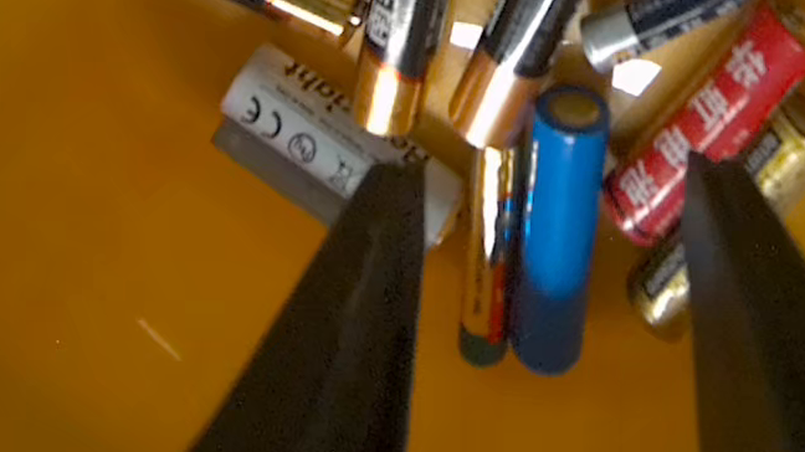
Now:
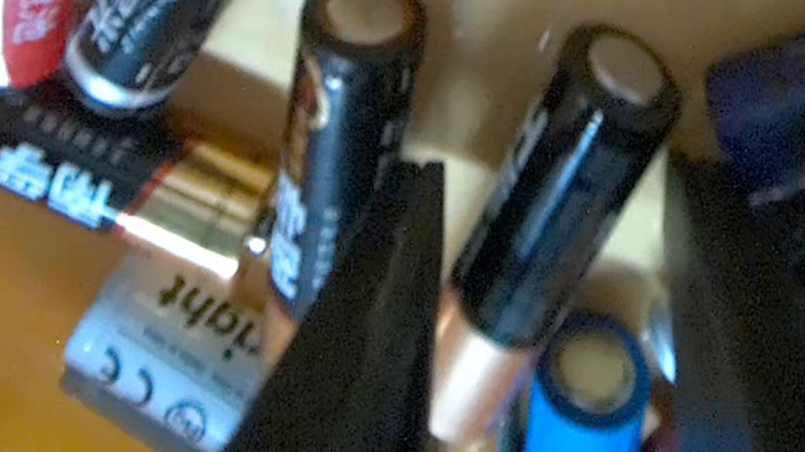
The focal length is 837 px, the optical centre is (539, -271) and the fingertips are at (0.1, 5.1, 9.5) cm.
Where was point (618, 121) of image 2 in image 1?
out of view
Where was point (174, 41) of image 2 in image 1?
out of view
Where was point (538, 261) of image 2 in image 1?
[538, 12]
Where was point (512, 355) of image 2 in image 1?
[522, 81]
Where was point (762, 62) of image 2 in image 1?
out of view
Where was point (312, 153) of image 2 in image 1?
out of view
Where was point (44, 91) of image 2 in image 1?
out of view
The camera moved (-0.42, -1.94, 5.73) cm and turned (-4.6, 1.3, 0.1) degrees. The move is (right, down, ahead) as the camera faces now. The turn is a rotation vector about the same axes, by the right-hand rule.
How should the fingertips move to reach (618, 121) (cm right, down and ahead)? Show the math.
Match in image 1: out of view, so can't triangulate
Depth by eye ≈ 8.6 cm
Right of the camera ≈ 0.8 cm
Down from the camera ≈ 3.8 cm
From the fingertips = (right, down, depth) - fingertips = (0.8, 3.8, 8.6) - (0.1, 5.1, 9.5) = (0.7, -1.3, -0.9) cm
Is that point where the fingertips would close? maybe
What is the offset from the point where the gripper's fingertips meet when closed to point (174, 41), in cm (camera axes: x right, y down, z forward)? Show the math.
Match in image 1: out of view, so can't triangulate
Depth by eye ≈ 9.4 cm
Right of the camera ≈ -4.1 cm
Down from the camera ≈ 3.3 cm
From the fingertips = (right, down, depth) - fingertips = (-4.1, 3.3, 9.4) - (0.1, 5.1, 9.5) = (-4.2, -1.8, -0.1) cm
Is that point where the fingertips would close? maybe
